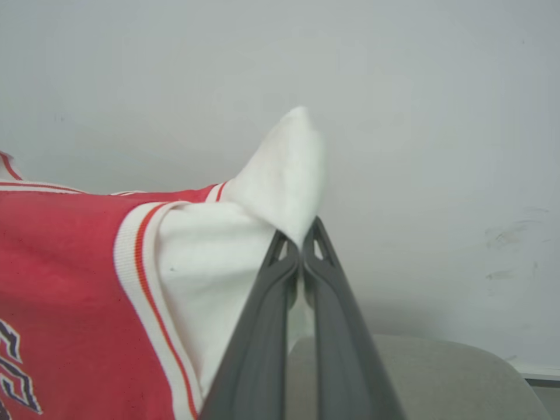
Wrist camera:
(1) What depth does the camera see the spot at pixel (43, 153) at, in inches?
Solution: roughly 18.9 in
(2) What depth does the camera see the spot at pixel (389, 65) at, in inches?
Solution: roughly 13.7 in
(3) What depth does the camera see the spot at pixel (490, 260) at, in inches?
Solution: roughly 19.0 in
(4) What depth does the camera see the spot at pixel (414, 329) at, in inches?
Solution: roughly 23.7 in
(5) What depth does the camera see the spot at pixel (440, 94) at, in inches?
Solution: roughly 14.0 in
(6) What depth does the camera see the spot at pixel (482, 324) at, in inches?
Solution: roughly 22.5 in
